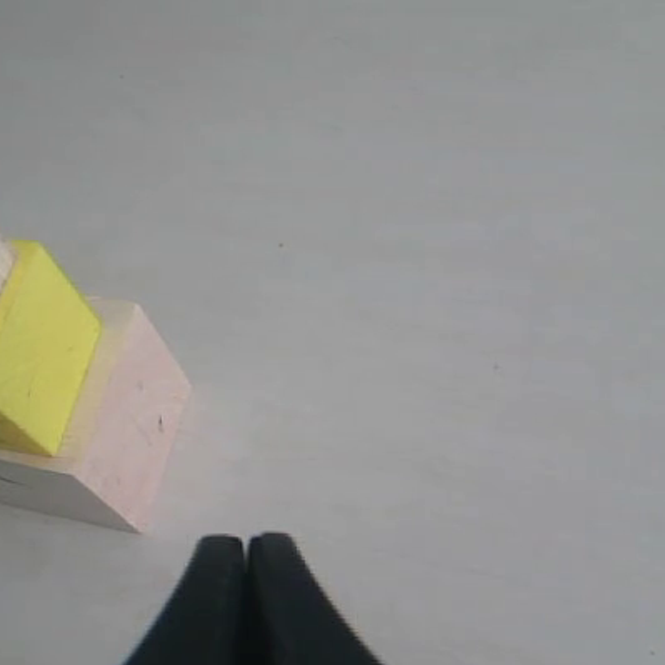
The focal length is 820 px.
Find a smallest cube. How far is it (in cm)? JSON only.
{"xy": [102, 475], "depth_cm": 33.9}
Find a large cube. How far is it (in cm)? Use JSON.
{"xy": [14, 392], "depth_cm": 29.0}
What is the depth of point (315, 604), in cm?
9.4
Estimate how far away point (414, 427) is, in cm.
37.9
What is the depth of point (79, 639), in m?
0.371
